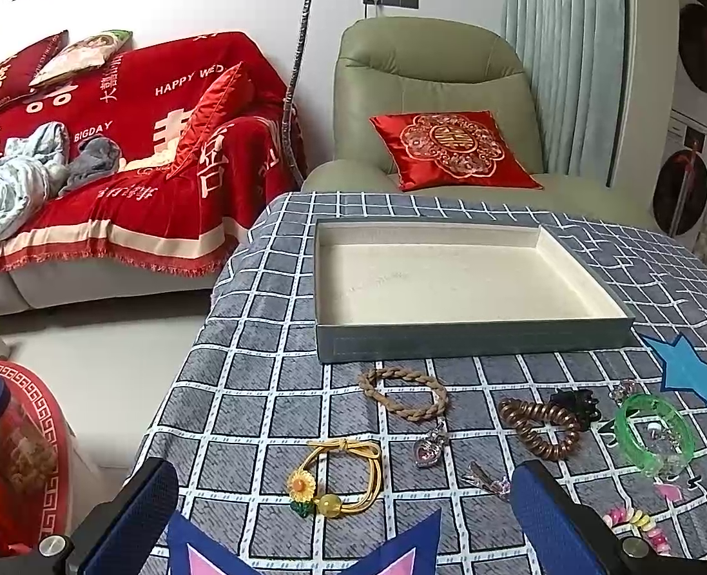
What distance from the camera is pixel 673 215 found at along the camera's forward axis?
4.578 ft

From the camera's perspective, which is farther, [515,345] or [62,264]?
[62,264]

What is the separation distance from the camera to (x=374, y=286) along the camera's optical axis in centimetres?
38.6

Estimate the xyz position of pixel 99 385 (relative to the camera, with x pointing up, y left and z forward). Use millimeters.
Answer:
(-270, 771, 1002)

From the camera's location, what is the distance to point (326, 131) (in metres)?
1.760

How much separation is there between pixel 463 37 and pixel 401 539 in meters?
1.599

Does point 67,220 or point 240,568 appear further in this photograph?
point 67,220

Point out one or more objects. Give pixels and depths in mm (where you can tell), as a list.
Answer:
- brown coil hair tie [538,427]
- green bangle [653,432]
- heart pendant [431,447]: 227 mm
- braided tan bracelet [403,392]
- sunflower [338,477]: 214 mm
- empty grey tray [474,341]: 296 mm

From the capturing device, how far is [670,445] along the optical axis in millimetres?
218

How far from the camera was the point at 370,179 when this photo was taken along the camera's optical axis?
3.117 ft

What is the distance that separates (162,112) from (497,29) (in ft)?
5.229

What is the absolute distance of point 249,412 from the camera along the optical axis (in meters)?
0.258

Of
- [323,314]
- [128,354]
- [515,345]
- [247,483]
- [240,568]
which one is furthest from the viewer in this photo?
[128,354]

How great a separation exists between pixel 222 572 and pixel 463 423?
0.176 meters

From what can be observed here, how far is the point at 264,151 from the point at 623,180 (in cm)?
125.7

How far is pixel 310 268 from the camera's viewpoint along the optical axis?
43.3 cm

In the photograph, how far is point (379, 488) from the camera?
20.5 cm

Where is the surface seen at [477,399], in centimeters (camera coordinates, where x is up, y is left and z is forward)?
(-7.8, -8.9, 26.6)
